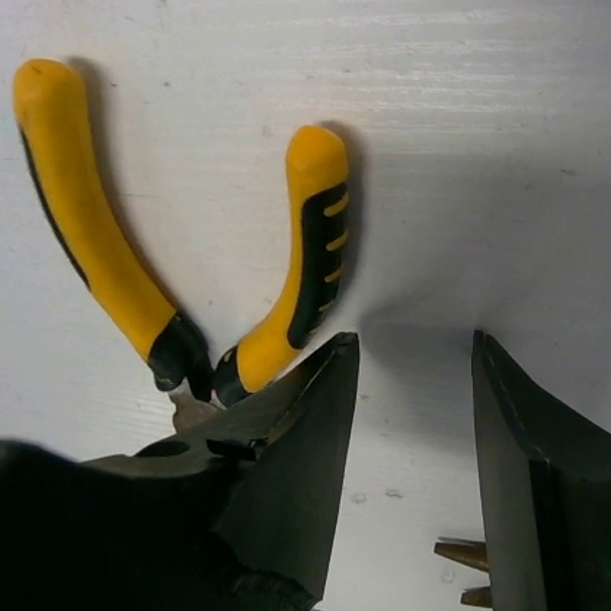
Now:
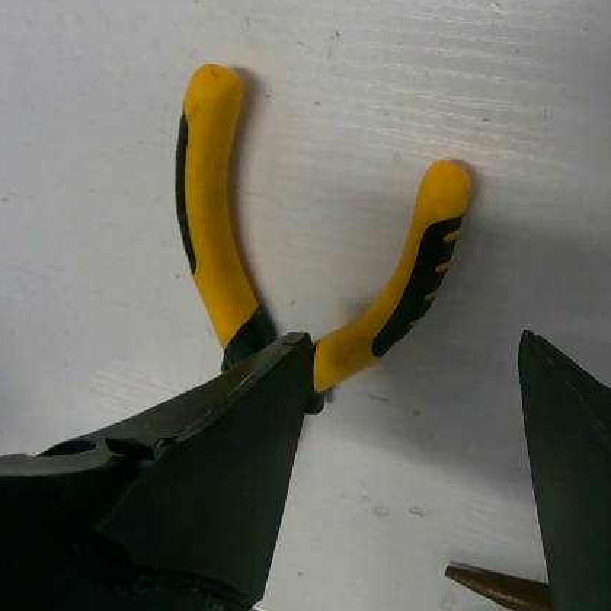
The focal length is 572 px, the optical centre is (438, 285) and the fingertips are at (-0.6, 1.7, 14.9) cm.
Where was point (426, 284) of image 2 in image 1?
[322, 265]
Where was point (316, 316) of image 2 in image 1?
[235, 314]
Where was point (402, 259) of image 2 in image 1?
[292, 242]
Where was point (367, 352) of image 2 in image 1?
[286, 346]
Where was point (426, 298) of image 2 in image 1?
[328, 281]
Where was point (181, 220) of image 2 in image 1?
[58, 236]
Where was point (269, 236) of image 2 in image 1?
[165, 238]
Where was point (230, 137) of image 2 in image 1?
[86, 138]
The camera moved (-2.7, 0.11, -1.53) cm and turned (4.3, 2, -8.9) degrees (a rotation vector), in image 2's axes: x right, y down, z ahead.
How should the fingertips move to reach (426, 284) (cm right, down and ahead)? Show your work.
Same point in image 1: (322, 265)
Lens distortion: small
With the camera's turn undone = (322, 265) rotated by (-4.3, -2, 8.9) degrees = (302, 288)
Disparity in x = 302 - 426 = -124 px
Pixels from centre = 302 - 438 = -136 px
Depth = (focal length · move right - pixels from centre · move ahead) / disparity = (572 · (-2.7) - (-136) · (-1.53)) / (-124) = (-1544.4 - 208.08) / (-124) = -1752.48 / (-124) = 14.1 cm
Right of the camera = (x - centre x) · depth / focal length = (426 - 438) · 14.1 / 572 = -0.3 cm
Down from the camera = (y - centre y) · depth / focal length = (284 - 285) · 14.1 / 572 = 0.0 cm
Offset = (right, down, depth) - fingertips = (-0.3, 0.0, 14.1) - (-0.6, 1.7, 14.9) = (0.3, -1.7, -0.8) cm
Between the fingers? maybe
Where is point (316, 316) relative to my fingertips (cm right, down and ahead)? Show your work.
Same point in image 1: (235, 314)
Lens distortion: small
With the camera's turn undone = (235, 314) rotated by (-4.3, -2, 8.9) degrees = (206, 324)
Disparity in x = 206 - 316 = -110 px
Pixels from centre = 206 - 438 = -232 px
Depth = (focal length · move right - pixels from centre · move ahead) / disparity = (572 · (-2.7) - (-232) · (-1.53)) / (-110) = (-1544.4 - 354.96) / (-110) = -1899.36 / (-110) = 17.3 cm
Right of the camera = (x - centre x) · depth / focal length = (316 - 438) · 17.3 / 572 = -3.7 cm
Down from the camera = (y - centre y) · depth / focal length = (316 - 285) · 17.3 / 572 = 0.9 cm
Offset = (right, down, depth) - fingertips = (-3.7, 0.9, 17.3) - (-0.6, 1.7, 14.9) = (-3.1, -0.8, 2.4) cm
Between the fingers? no
